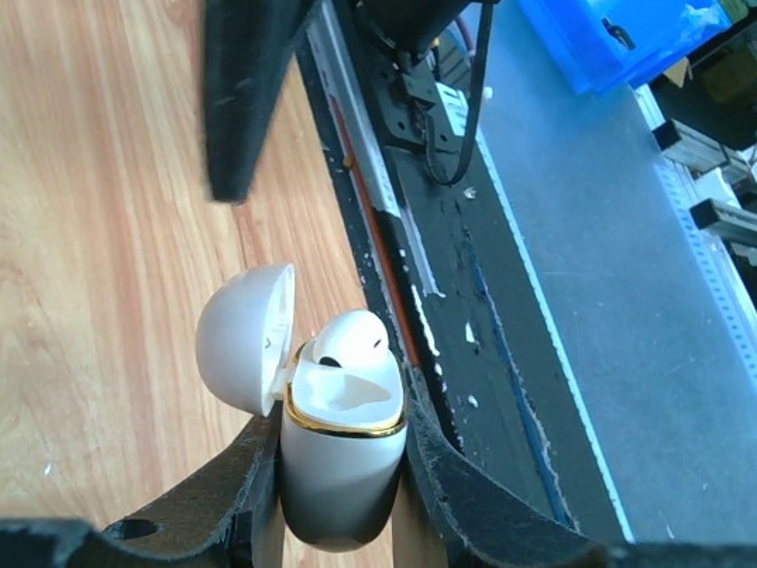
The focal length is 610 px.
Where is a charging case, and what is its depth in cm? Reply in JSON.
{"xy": [343, 436], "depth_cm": 9.7}
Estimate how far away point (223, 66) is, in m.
0.08
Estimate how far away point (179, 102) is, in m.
0.29
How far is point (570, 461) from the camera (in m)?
0.37
